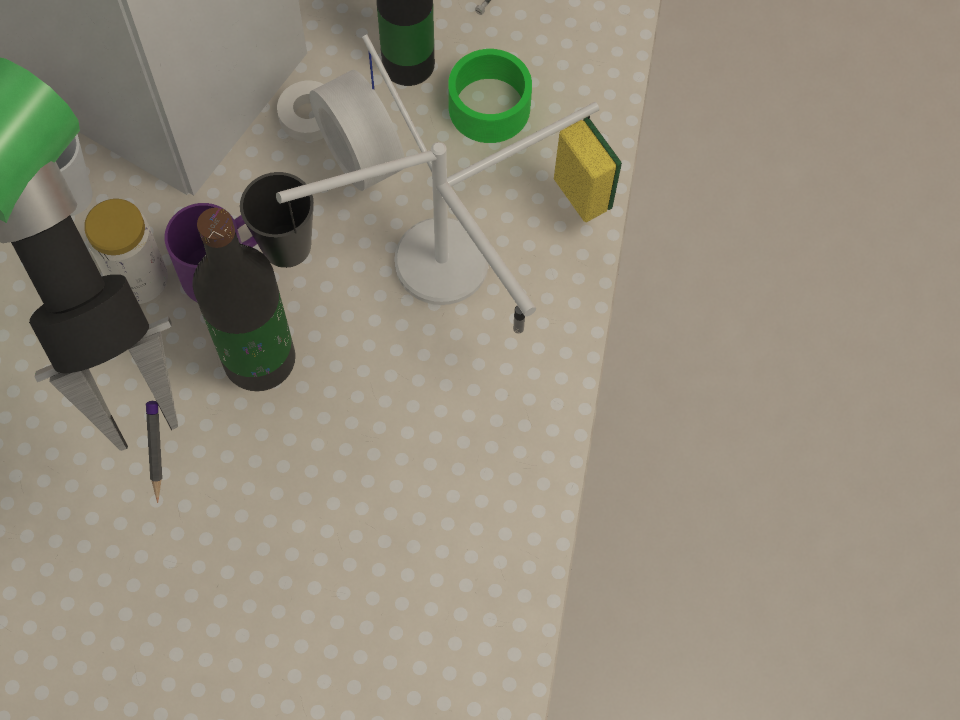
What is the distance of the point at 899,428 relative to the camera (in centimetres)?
238.9

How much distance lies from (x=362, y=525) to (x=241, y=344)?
22.0cm

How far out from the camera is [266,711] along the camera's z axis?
1.412 meters

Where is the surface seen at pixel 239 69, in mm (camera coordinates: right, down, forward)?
(-252, -304, 1560)

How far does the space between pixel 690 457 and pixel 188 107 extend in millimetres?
1145

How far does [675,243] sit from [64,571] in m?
1.345

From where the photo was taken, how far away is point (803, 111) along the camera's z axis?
2.612m

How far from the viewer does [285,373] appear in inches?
60.22

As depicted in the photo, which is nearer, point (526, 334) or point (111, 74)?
point (111, 74)

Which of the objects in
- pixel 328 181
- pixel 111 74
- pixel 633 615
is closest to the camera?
pixel 328 181

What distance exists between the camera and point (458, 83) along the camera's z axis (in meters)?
1.649

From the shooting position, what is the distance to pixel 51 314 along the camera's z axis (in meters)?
1.178

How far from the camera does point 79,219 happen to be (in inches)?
63.32

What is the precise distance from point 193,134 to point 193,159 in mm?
38

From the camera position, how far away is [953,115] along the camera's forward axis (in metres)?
2.612

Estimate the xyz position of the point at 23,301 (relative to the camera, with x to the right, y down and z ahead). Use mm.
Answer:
(-482, -62, 1571)

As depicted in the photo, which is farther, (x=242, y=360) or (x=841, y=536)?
(x=841, y=536)
